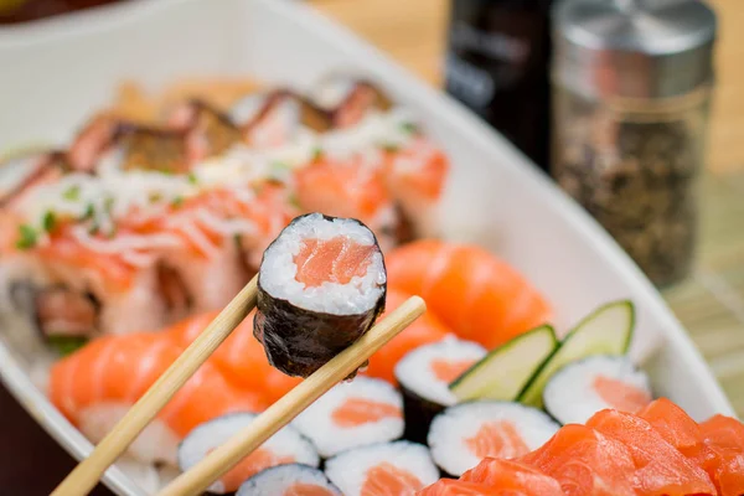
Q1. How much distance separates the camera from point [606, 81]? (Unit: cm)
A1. 39.0 centimeters.

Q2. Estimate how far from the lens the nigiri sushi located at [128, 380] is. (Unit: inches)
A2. 13.6 inches.

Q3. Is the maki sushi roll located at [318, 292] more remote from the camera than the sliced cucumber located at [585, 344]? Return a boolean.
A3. False

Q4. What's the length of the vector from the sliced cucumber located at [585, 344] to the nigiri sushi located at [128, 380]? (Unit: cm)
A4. 11.6 centimeters.

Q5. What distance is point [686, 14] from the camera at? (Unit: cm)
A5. 39.5 centimeters.

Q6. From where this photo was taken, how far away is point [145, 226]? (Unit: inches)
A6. 15.1 inches.

